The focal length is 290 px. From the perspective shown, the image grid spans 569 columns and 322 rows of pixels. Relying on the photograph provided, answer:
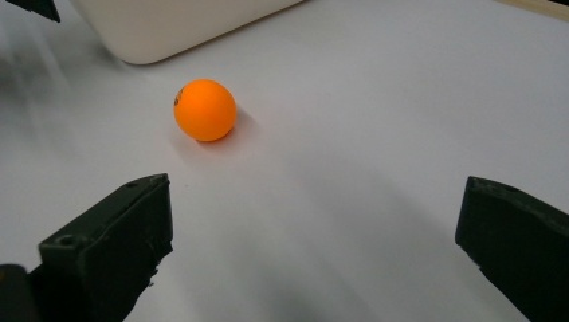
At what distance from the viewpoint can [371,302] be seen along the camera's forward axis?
13.5 centimetres

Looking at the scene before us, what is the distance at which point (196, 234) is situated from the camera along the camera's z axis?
162 mm

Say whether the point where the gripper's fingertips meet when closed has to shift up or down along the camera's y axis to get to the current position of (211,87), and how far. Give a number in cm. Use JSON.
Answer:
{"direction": "up", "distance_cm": 5.2}

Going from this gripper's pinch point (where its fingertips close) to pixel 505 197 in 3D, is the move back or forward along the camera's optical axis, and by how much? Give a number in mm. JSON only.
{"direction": "back", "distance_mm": 36}

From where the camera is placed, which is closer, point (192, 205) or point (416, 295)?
point (416, 295)

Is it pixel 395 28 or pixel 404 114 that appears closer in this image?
pixel 404 114

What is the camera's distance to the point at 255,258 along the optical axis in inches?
5.96

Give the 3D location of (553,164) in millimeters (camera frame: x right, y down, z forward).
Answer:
(163, 2, 175)

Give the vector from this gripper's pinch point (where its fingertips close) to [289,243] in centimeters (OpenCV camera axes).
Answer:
(-0.6, 3.7, 4.3)

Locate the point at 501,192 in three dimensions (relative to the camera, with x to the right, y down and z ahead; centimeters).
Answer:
(5.9, 0.9, 7.8)

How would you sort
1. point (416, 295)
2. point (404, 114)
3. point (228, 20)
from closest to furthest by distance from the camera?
point (416, 295) → point (404, 114) → point (228, 20)

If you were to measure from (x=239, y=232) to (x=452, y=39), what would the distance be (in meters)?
0.26

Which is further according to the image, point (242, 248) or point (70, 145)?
point (70, 145)

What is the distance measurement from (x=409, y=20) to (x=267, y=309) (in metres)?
0.30

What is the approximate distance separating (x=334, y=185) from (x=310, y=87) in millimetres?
95

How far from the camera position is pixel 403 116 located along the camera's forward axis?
8.19 inches

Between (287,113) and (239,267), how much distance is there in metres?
0.12

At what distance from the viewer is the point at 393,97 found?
0.727ft

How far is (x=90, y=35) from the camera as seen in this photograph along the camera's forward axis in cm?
30.8

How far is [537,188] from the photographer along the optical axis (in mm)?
166

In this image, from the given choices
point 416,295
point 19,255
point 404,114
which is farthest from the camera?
point 404,114

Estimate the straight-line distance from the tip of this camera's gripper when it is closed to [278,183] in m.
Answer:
0.07

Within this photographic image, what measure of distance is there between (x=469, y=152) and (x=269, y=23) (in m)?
0.23

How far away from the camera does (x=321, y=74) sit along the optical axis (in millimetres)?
245

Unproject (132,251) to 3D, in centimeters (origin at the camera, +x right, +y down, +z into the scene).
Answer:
(-3.1, 1.8, 5.8)

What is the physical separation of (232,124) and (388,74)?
5.35 inches

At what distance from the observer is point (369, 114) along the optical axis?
0.695ft
